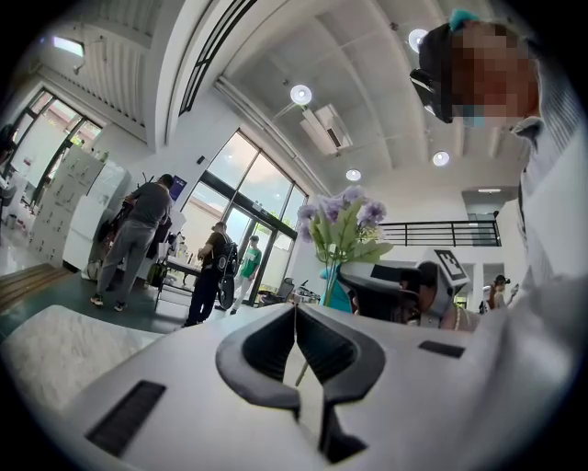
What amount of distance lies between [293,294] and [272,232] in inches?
81.23

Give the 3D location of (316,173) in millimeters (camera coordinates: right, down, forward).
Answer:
(920, -2460, 5260)

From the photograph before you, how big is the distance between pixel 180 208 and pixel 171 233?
1.713ft

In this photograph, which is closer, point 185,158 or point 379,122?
point 185,158

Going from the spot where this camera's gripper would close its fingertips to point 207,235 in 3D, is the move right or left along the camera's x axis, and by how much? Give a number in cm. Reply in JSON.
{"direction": "left", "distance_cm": 205.9}

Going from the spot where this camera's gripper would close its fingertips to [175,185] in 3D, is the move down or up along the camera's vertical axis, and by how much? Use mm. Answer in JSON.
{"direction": "up", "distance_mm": 1029}

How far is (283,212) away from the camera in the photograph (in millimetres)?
4722

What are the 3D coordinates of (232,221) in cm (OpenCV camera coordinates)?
(-159.8, -35.7, 348.7)

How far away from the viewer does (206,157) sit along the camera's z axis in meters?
2.623

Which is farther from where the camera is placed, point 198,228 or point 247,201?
point 247,201

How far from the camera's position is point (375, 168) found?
5.021 meters

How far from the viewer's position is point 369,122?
3499 millimetres

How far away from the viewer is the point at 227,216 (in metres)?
3.342

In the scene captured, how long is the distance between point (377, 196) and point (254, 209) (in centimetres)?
465.8

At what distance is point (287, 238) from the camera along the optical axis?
4.894 metres

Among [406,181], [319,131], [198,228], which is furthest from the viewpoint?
[406,181]

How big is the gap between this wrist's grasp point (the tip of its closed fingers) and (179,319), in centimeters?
255.1

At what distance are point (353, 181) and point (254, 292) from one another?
20.167ft

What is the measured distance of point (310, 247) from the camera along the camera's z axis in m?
5.263

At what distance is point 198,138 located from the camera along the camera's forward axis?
242.8 cm

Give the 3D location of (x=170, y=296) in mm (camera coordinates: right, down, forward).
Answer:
(-2193, 1105, 1875)

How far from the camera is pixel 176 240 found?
2.067 m

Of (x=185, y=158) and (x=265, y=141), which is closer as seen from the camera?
(x=185, y=158)

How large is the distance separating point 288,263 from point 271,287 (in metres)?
1.010

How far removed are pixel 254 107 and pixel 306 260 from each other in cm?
516.3

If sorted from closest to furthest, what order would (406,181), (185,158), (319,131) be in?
(185,158)
(319,131)
(406,181)

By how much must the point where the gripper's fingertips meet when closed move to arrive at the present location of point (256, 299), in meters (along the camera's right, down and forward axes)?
(-1.111, 1.894, 3.779)
